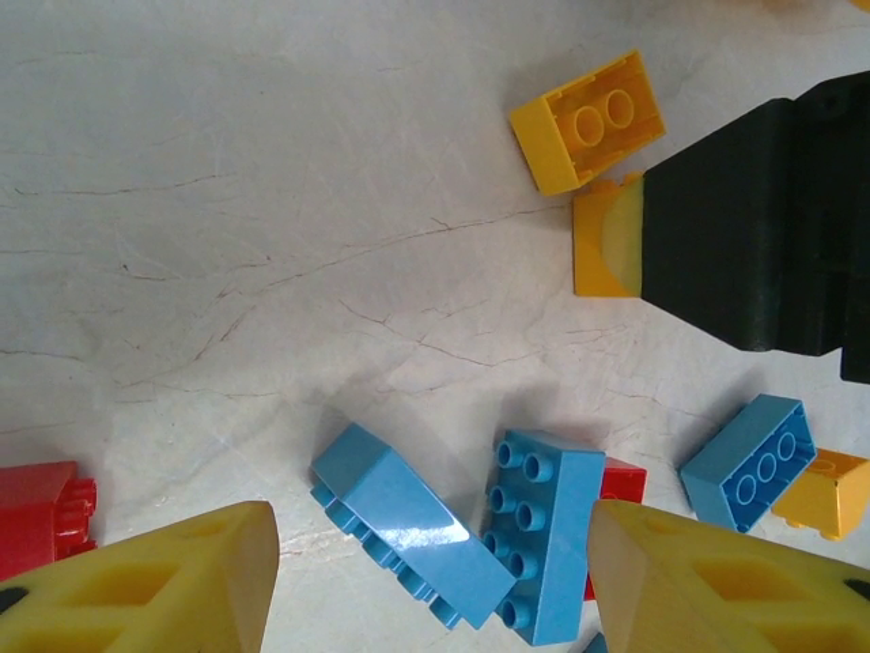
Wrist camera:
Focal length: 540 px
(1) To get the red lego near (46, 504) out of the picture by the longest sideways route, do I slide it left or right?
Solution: right
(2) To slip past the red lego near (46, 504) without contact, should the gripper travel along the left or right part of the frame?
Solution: right
